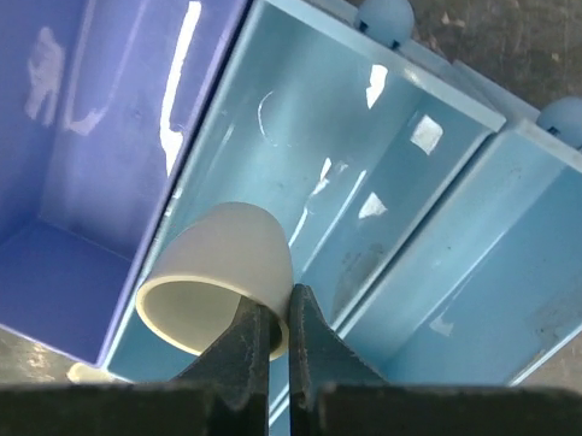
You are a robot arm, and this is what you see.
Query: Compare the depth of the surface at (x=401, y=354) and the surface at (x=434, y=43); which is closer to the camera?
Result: the surface at (x=434, y=43)
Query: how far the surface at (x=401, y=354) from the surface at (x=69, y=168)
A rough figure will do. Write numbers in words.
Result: two hundred four millimetres
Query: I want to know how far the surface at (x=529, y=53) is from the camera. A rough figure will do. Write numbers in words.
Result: one hundred ninety millimetres
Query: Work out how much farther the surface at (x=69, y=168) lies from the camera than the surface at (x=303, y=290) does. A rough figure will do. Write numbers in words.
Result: ninety-eight millimetres
